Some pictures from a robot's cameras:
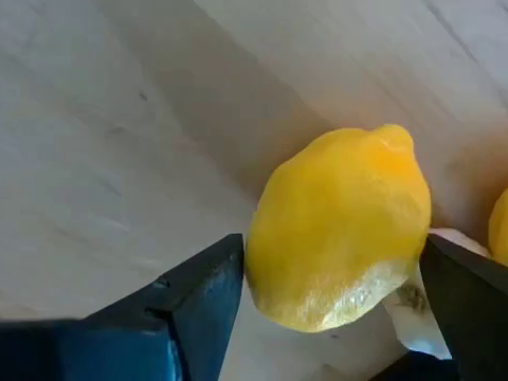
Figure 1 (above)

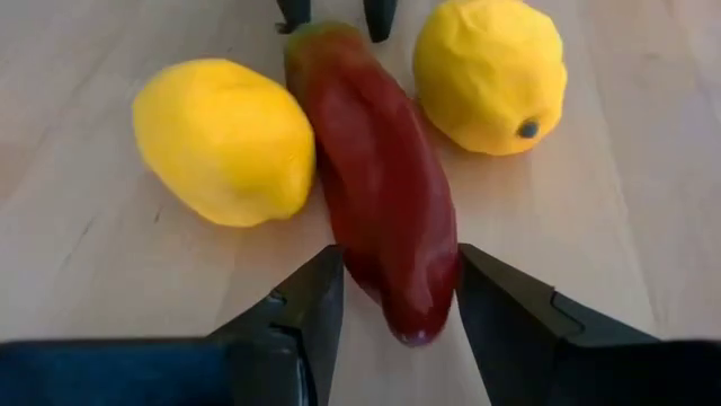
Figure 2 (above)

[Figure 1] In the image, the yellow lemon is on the right.
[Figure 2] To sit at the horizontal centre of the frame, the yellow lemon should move right.
